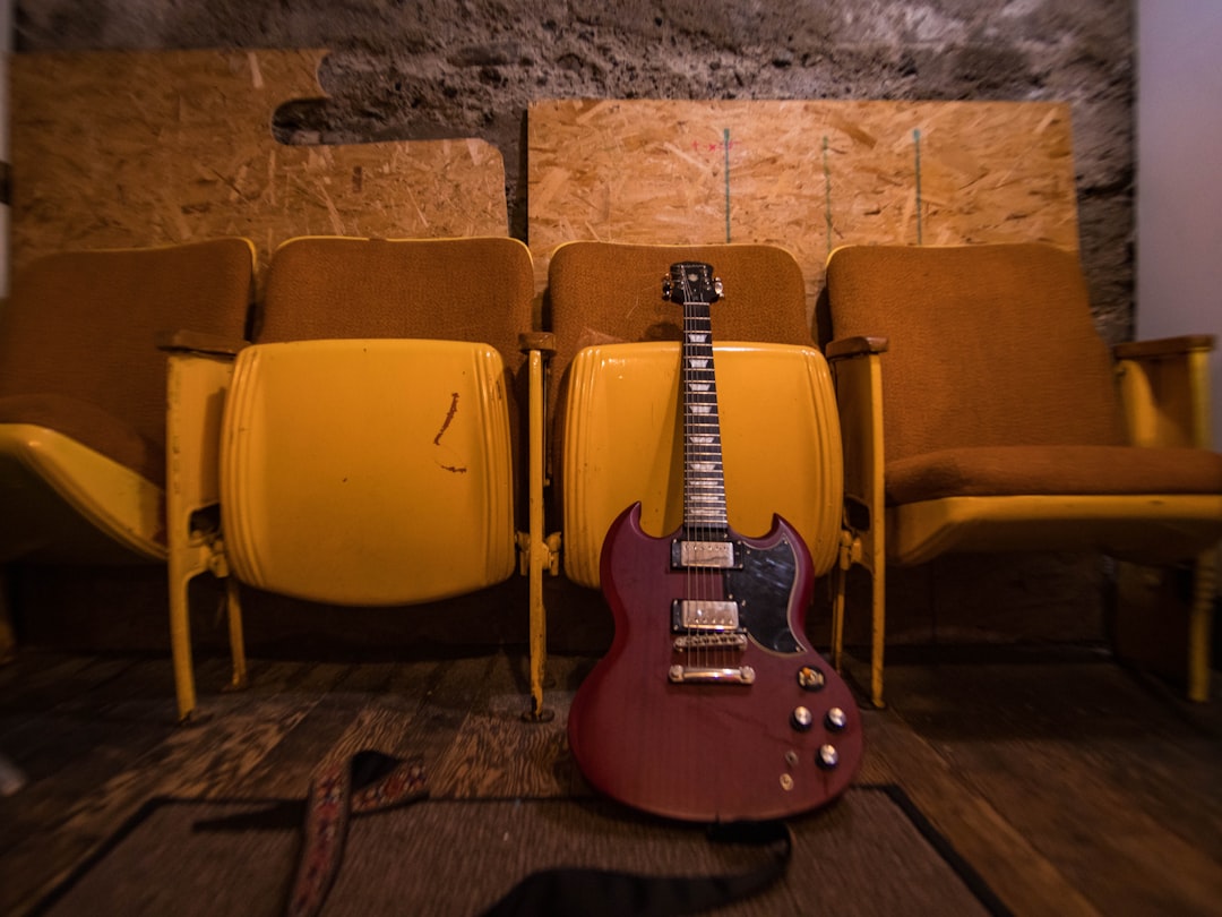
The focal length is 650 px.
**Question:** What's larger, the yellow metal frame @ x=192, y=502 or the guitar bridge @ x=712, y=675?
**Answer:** yellow metal frame

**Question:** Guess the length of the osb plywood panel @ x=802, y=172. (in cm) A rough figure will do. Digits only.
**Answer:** 120

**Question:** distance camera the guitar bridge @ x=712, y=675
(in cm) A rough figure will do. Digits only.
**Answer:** 88

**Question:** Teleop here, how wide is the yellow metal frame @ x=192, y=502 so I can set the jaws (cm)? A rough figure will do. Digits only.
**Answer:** 8

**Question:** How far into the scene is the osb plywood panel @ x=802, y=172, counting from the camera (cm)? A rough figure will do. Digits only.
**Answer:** 147

